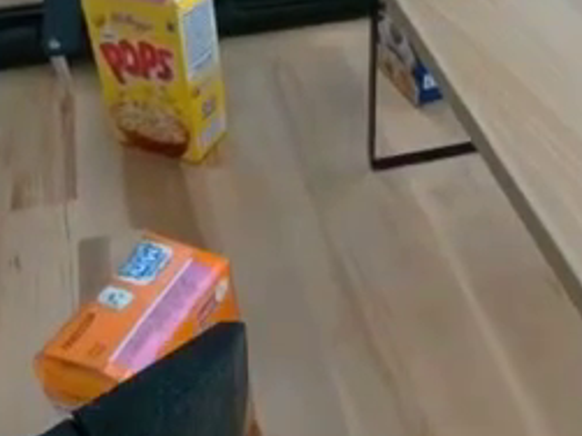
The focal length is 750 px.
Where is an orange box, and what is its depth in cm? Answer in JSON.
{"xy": [168, 298], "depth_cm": 28.7}
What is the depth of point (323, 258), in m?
0.473
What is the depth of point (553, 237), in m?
0.281
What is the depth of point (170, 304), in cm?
28.6
